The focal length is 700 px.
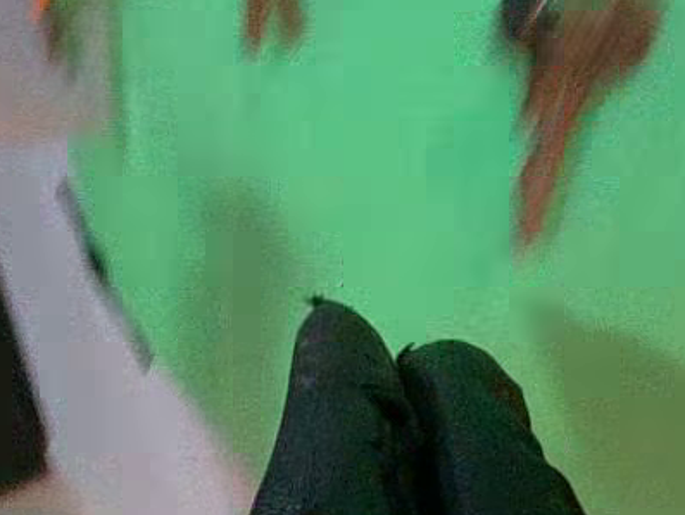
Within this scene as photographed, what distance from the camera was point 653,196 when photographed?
0.12 m

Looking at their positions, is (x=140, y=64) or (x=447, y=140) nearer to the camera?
(x=447, y=140)

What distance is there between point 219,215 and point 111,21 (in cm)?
8.6

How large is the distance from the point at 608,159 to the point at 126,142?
231 mm

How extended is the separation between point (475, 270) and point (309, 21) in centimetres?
7.4

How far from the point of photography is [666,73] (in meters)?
0.11

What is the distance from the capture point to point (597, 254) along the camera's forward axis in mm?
127

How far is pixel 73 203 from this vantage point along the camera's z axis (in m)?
0.40

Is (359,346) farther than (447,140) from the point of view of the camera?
No

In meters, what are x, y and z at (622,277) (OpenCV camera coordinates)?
(0.050, 0.004, 0.124)

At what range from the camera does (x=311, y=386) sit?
7.7 cm

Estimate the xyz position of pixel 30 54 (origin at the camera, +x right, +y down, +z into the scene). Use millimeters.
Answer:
(-114, -74, 259)

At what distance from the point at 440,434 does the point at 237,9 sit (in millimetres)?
159

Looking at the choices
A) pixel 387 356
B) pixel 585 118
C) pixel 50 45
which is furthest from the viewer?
pixel 50 45

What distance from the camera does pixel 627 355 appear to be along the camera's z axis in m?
0.13

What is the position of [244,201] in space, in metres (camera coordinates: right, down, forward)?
(-0.033, -0.018, 0.233)

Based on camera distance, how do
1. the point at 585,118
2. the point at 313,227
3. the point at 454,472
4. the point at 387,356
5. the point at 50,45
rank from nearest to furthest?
the point at 454,472 < the point at 387,356 < the point at 585,118 < the point at 313,227 < the point at 50,45

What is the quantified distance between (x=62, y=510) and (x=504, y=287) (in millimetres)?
887

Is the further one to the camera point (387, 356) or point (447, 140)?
point (447, 140)

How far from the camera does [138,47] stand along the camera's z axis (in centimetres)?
25.8

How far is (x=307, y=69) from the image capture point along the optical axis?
0.18 m

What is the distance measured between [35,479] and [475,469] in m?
0.97

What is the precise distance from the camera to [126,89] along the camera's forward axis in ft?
0.93
